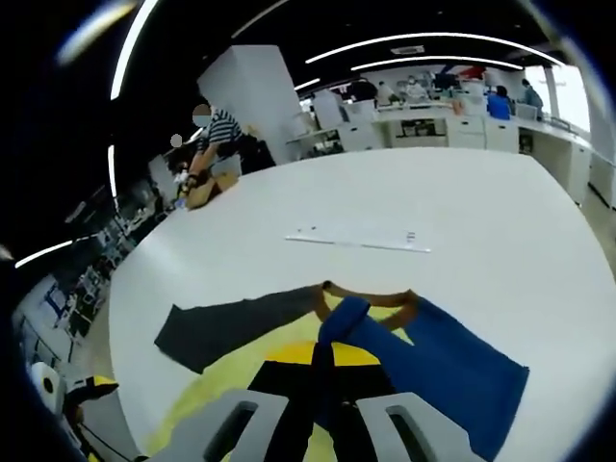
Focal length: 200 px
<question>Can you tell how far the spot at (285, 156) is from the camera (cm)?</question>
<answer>253.6</answer>
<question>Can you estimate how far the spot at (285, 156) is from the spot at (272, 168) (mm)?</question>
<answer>1634</answer>
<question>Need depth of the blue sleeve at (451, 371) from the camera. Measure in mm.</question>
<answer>140</answer>
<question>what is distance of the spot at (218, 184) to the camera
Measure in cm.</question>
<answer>105.5</answer>
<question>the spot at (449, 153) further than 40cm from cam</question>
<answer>Yes</answer>
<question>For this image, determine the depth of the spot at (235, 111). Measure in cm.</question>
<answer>217.5</answer>
